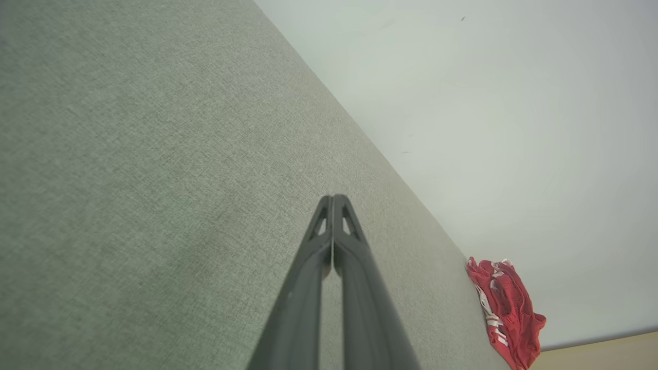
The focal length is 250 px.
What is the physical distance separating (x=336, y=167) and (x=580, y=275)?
1075mm

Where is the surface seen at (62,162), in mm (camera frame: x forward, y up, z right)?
(112, 17, -128)

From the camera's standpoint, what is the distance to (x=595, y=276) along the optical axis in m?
0.829

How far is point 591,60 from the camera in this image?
45.8 cm

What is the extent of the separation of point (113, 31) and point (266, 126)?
0.401 ft

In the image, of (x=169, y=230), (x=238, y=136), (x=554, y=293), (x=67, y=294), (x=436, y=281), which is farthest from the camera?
(x=554, y=293)

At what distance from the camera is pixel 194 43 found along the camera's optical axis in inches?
8.20

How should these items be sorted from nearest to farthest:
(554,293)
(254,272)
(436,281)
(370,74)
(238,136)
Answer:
1. (254,272)
2. (238,136)
3. (436,281)
4. (370,74)
5. (554,293)

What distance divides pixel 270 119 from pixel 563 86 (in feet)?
2.067

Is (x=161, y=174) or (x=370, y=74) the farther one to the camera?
(x=370, y=74)

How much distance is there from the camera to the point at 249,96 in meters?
0.230

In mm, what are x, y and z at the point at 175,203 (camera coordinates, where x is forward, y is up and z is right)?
(145, -4, -91)

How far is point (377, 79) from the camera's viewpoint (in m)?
0.556

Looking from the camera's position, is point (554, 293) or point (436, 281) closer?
point (436, 281)

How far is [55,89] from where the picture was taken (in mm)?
121

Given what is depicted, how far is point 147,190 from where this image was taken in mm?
137

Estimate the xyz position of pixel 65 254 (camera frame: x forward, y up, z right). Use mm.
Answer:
(102, -25, -116)

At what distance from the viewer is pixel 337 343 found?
18.7 centimetres

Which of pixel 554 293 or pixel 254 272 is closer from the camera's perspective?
pixel 254 272

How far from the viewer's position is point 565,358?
1.095m

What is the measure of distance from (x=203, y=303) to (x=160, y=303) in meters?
0.021

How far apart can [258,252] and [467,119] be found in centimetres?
59.4

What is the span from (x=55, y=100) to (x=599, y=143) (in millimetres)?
897
